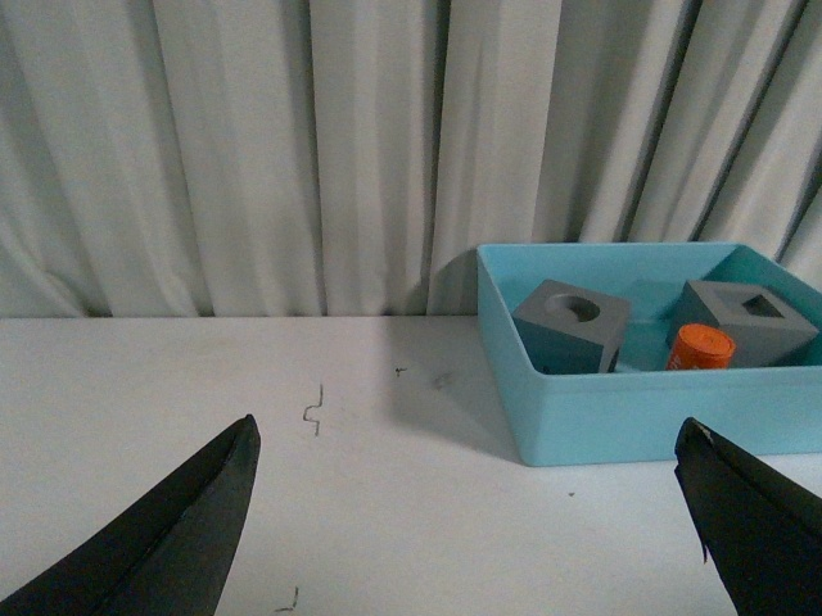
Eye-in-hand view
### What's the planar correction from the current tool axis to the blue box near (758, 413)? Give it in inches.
right: 10.6 inches, then down: 7.9 inches

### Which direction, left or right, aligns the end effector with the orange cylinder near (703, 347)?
right

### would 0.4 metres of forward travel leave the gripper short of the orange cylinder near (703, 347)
no

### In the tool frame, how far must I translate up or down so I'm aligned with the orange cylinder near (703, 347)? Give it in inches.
down: 6.8 inches

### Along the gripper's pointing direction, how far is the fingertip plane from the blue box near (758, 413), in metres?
roughly 0.233 metres

